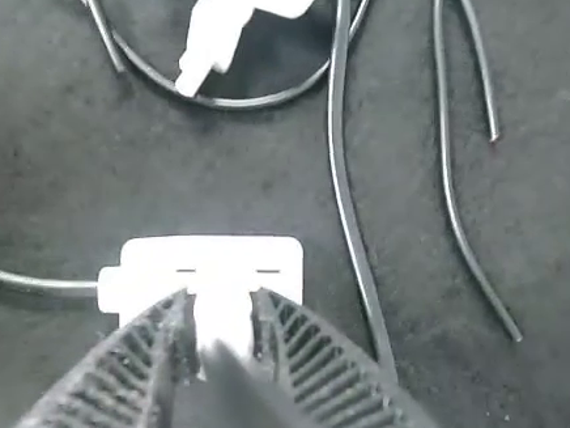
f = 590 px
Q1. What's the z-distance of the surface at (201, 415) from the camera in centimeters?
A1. about 16.8 centimeters

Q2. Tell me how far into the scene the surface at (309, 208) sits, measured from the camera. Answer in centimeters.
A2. about 17.9 centimeters

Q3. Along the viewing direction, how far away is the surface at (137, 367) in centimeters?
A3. about 10.1 centimeters

